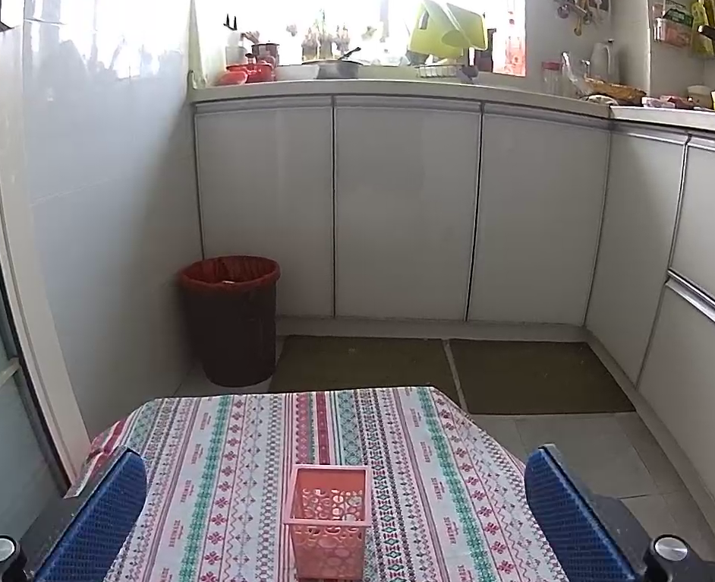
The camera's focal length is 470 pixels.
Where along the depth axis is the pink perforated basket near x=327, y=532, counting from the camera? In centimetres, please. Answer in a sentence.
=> The pink perforated basket near x=327, y=532 sits about 37.0 cm away.
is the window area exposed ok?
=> No, the window is blown out by bright daylight.
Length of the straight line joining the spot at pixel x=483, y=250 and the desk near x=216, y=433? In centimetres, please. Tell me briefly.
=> Straight line: 94.0 cm.
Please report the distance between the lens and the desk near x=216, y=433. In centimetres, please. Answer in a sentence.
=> The desk near x=216, y=433 sits about 61.5 cm away.
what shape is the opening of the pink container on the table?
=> The opening is roughly square.
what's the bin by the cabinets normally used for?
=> It's normally used for holding trash.
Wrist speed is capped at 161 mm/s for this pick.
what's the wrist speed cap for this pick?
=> 161 mm/s
